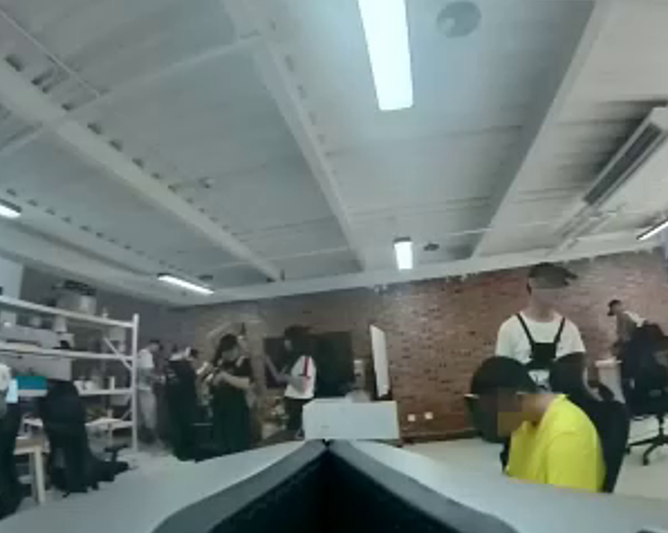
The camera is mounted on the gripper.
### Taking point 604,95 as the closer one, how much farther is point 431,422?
2.91 m behind.

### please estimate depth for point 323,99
Around 2.26 m.

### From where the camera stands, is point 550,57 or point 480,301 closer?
Point 550,57.

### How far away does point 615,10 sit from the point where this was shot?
Point 615,10 sits about 1.35 m away.

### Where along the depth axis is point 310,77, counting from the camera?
Its depth is about 2.05 m.

